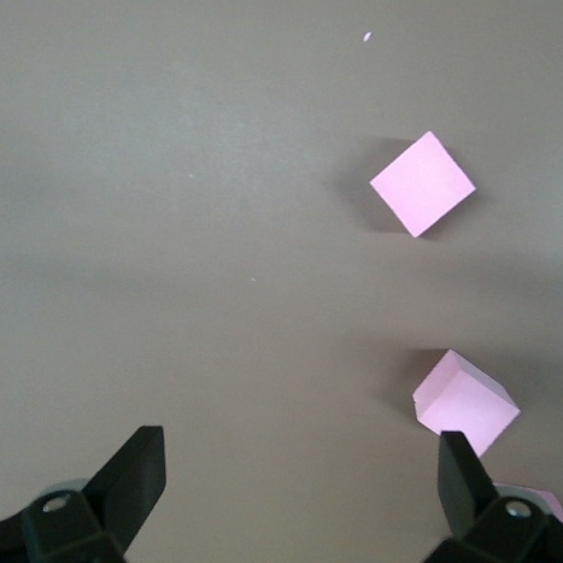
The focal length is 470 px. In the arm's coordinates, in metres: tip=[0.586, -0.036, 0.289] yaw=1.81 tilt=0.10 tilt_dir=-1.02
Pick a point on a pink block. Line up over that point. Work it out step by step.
Pink block: pixel (422, 183)
Going straight down, the gripper lands at: (348, 307)
Gap right in the picture: about 0.064 m
Gap up in the picture: about 0.111 m
Picture right, in the arm's axes = (cos(yaw), sin(yaw)) = (cos(1.81), sin(1.81)) = (-0.237, 0.972)
Picture up, in the arm's axes = (-sin(yaw), cos(yaw)) = (-0.972, -0.237)
Move = gap right * picture right + gap up * picture up = 0.064 * (-0.237, 0.972) + 0.111 * (-0.972, -0.237) = (-0.123, 0.036) m
Target = tip + move = (0.586, -0.036) + (-0.123, 0.036) = (0.463, 0.000) m
Length of the move = sqrt((-0.123)^2 + 0.036^2) = 0.128 m
Lined up already (within 0.02 m)? 0.128 >= 0.02, so no
